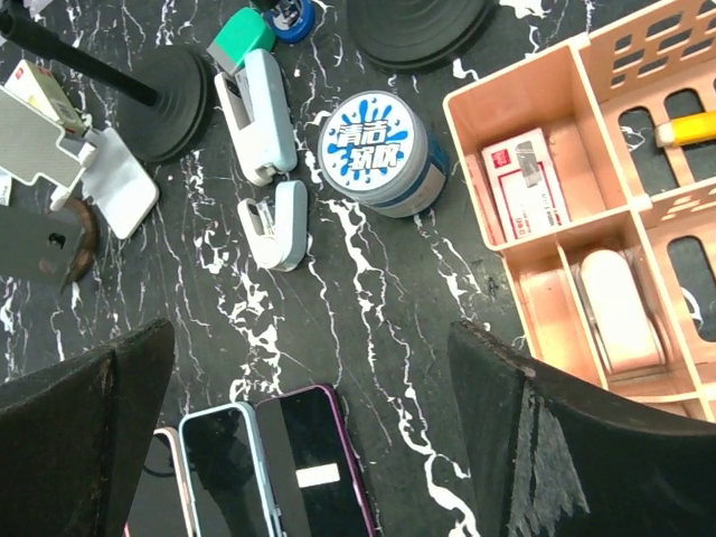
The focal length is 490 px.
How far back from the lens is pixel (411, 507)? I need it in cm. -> 33 centimeters
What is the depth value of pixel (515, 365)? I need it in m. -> 0.10 meters
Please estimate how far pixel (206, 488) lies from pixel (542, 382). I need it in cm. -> 37 centimeters
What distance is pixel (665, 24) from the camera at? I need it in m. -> 0.27 meters
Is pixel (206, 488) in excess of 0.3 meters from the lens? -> yes
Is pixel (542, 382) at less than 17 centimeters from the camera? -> yes
